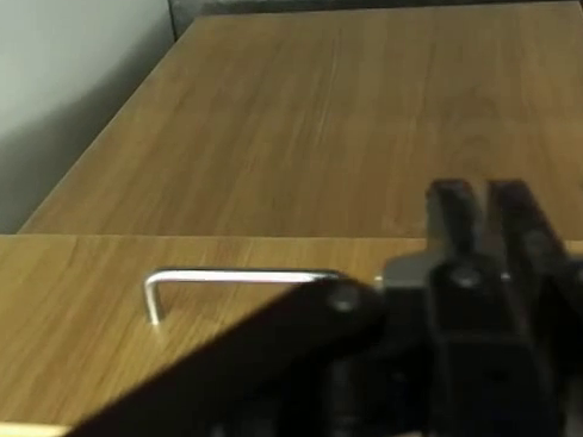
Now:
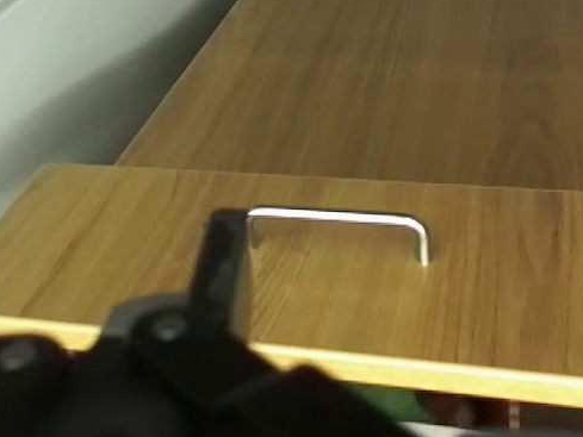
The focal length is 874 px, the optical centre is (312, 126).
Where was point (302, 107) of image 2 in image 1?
[225, 168]
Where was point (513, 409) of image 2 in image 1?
out of view
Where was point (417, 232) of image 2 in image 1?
hidden
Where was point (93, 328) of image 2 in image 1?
out of view
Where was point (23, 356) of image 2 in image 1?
on the gripper
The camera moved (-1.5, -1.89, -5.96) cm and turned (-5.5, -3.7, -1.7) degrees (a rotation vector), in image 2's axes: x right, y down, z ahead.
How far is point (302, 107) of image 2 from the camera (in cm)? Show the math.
Match in image 1: (225, 168)
Lens distortion: small
Without the rotation = (225, 168) rotated by (5.5, 3.7, 1.7) degrees = (282, 82)
Disparity in y = 82 - 107 = -25 px
Pixels from centre = 82 - 126 = -44 px
Depth = (focal length * move down - pixels from centre * move ahead) / disparity = (874 * (-1.89) - (-44) * (-5.96)) / (-25) = (-1651.86 - 262.24) / (-25) = -1914.1 / (-25) = 76.6 cm
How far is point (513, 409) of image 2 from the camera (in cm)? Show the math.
Match in image 1: out of view, so can't triangulate
Depth by eye ~ 43.8 cm
